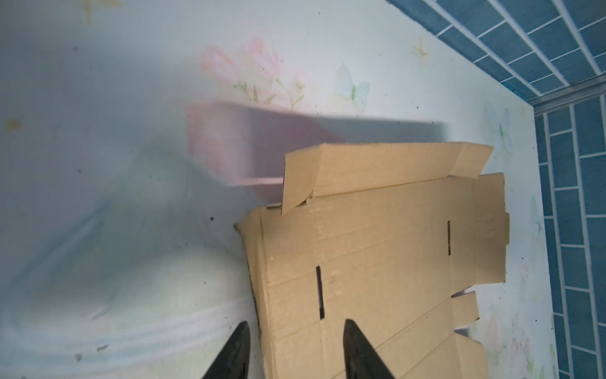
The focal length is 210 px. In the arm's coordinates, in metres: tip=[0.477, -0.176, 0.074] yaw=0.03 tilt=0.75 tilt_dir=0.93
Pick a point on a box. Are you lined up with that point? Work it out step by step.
Box: pixel (386, 232)
Where the gripper would land if it went straight down: (257, 303)
Error right in the image ~ 0.121 m
Error up in the image ~ 0.037 m
Image right, in the arm's axes = (cos(yaw), sin(yaw)) = (cos(0.03), sin(0.03)) = (1.000, 0.030)
Image up, in the arm's axes = (-sin(yaw), cos(yaw)) = (-0.030, 1.000)
Move = error right * image right + error up * image up = 0.121 * (1.000, 0.030) + 0.037 * (-0.030, 1.000) = (0.120, 0.041) m
Goal = tip + move = (0.477, -0.176) + (0.120, 0.041) = (0.597, -0.135) m
Distance to move = sqrt(0.120**2 + 0.041**2) = 0.127 m
Lined up (within 0.02 m)? 0.127 >= 0.02, so no
